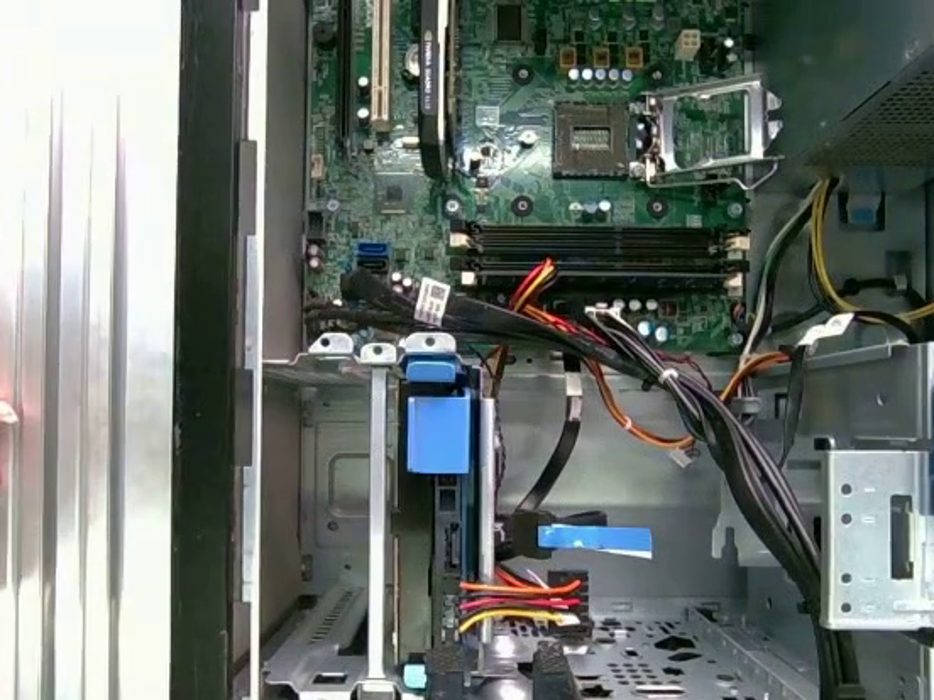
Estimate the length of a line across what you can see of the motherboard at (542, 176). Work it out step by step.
Real size: about 23.2 cm
Edges: (308, 176), (731, 176)
Size in the image = 731 - 308 = 423 px
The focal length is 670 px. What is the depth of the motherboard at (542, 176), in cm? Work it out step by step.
Depth = focal length * real size / size in the image = 670 * 23.2 / 423 = 36.7 cm
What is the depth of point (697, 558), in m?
0.39
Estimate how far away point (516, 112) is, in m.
0.37
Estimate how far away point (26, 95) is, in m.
0.39
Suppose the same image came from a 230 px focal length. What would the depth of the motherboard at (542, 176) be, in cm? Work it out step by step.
Depth = focal length * real size / size in the image = 230 * 23.2 / 423 = 12.6 cm
